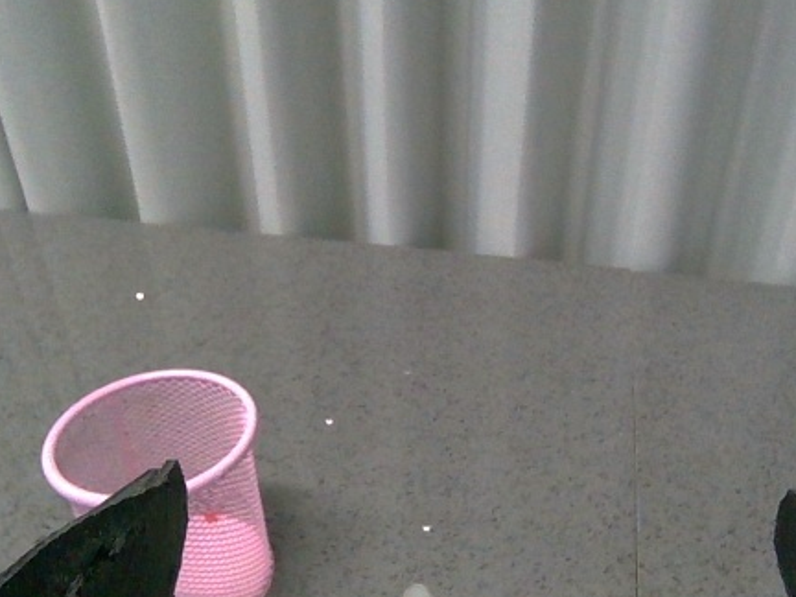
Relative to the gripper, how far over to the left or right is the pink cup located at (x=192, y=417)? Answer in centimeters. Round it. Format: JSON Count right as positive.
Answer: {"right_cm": -12}
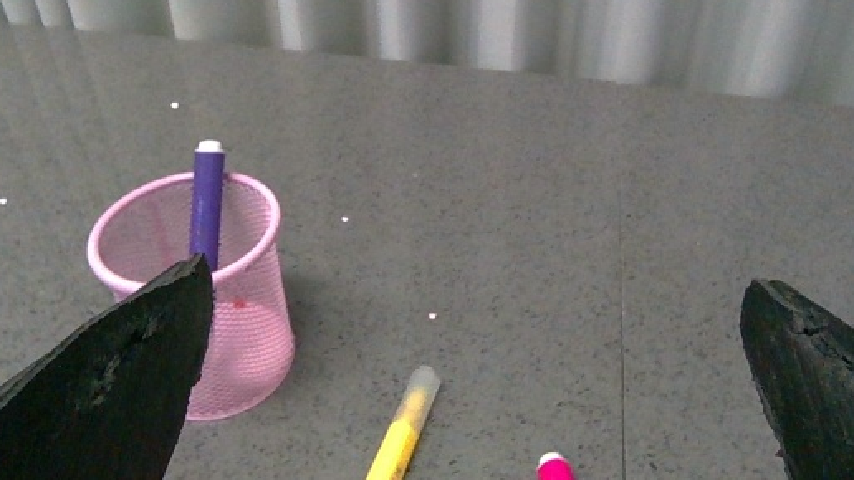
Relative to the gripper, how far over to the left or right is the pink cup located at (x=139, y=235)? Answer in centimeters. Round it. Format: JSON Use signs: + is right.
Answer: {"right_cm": -16}
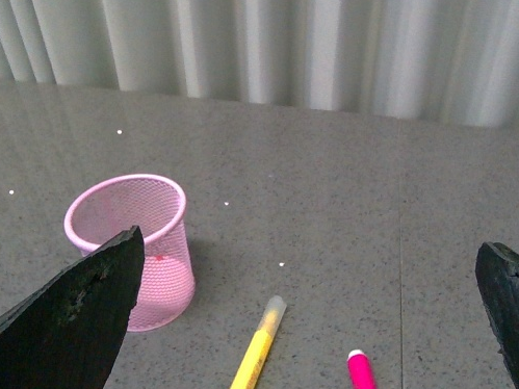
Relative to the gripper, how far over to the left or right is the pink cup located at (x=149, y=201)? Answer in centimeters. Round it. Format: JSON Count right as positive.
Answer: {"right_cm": -12}
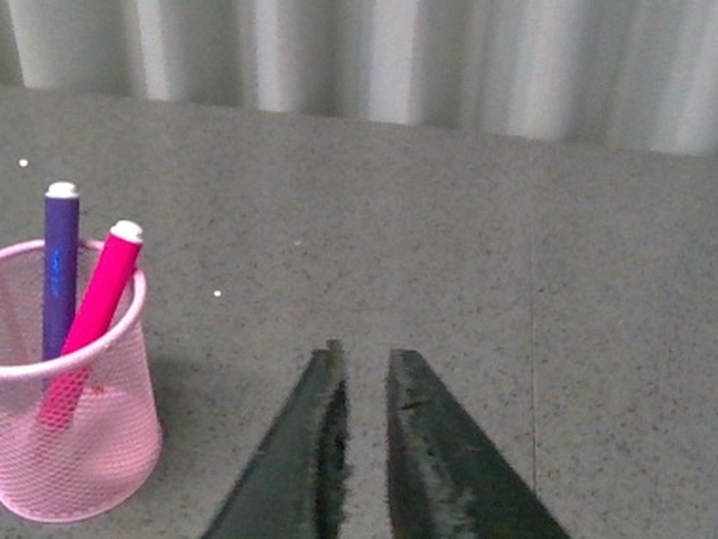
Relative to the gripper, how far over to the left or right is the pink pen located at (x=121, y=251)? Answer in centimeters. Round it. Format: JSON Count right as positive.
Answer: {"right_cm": -9}
